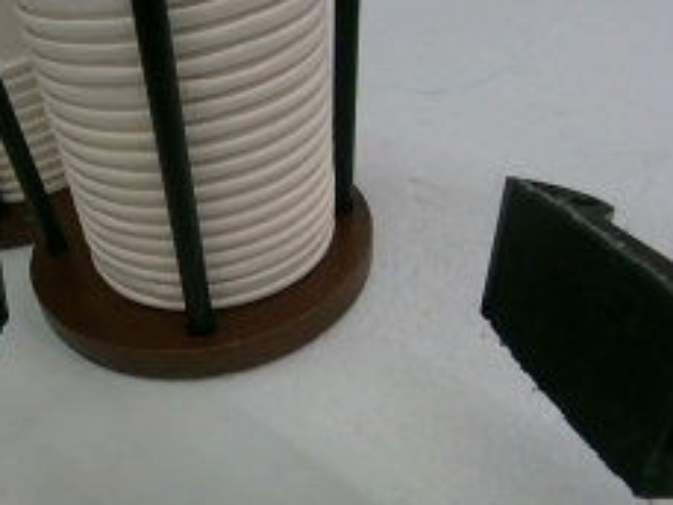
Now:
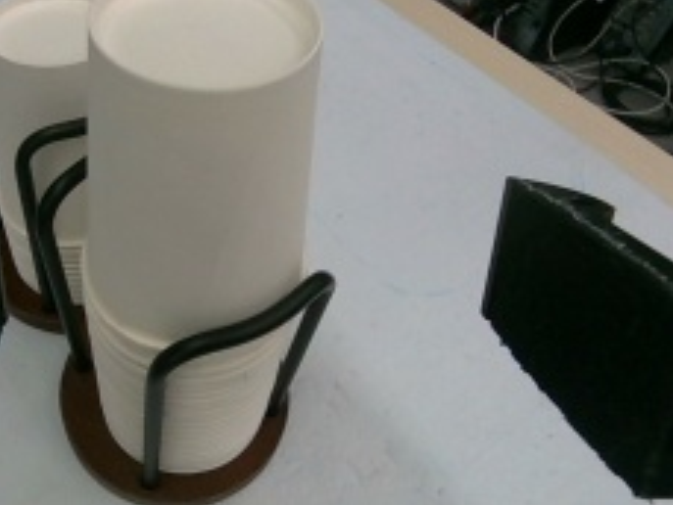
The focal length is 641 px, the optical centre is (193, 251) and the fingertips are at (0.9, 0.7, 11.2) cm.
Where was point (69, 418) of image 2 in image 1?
[50, 304]
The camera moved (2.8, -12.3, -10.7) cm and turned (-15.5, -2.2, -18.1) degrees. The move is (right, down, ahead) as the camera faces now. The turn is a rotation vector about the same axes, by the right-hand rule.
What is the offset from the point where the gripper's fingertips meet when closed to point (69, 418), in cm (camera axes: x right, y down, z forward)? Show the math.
In image 1: (50, 304)
Lens distortion: small
Corrected for the turn = (50, 304) rotated by (15.5, 2.2, 18.1) degrees = (90, 88)
Parallax in y = 88 − 418 = -330 px
Pixels from centre = 88 − 251 = -163 px
Depth = (focal length × move down − pixels from centre × move ahead) ÷ parallax = (641 × (-12.3) − (-163) × (-10.7)) ÷ (-330) = (-7884.3 − 1744.1) ÷ (-330) = -9628.4 ÷ (-330) = 29.2 cm
Right of the camera = (x − centre x) × depth ÷ focal length = (69 − 193) × 29.2 ÷ 641 = -5.6 cm
Down from the camera = (y − centre y) × depth ÷ focal length = (418 − 251) × 29.2 ÷ 641 = 7.6 cm
Offset = (right, down, depth) − fingertips = (-5.6, 7.6, 29.2) − (0.9, 0.7, 11.2) = (-6.5, 6.9, 18.0) cm
If I closed now, would that point be between the fingertips? no
